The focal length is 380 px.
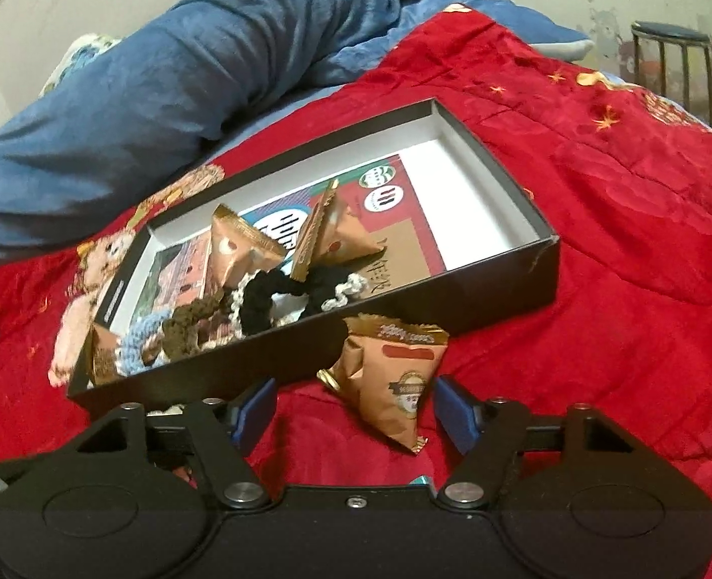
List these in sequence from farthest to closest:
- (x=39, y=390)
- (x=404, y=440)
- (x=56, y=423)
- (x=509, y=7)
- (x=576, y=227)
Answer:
1. (x=509, y=7)
2. (x=39, y=390)
3. (x=56, y=423)
4. (x=576, y=227)
5. (x=404, y=440)

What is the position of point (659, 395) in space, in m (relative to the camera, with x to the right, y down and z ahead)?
(0.127, 0.044, 0.115)

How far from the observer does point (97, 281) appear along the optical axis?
0.40m

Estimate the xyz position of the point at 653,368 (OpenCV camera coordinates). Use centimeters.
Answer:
(13.0, 3.4, 12.4)

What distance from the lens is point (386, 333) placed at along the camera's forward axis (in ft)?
0.50

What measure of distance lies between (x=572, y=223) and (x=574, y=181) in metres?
0.04

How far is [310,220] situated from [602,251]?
173 mm

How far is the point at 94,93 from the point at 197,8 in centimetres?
22.2

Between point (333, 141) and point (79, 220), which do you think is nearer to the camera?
point (333, 141)

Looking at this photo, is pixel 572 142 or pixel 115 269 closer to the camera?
pixel 572 142

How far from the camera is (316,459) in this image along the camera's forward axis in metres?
0.16

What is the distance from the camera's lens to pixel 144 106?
0.48m

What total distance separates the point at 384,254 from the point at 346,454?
12.3cm

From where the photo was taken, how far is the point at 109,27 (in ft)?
2.53

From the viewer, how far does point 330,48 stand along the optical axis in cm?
62.1

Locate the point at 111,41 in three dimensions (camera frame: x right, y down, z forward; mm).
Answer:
(-642, -653, 665)

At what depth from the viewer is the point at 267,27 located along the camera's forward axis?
1.701 ft

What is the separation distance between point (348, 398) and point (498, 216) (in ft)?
0.47

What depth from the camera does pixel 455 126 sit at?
26.2 cm

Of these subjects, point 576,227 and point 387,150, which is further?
point 387,150

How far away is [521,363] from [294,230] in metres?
0.20

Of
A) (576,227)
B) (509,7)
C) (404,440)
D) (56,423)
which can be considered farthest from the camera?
(509,7)

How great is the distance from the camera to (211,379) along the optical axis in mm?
187
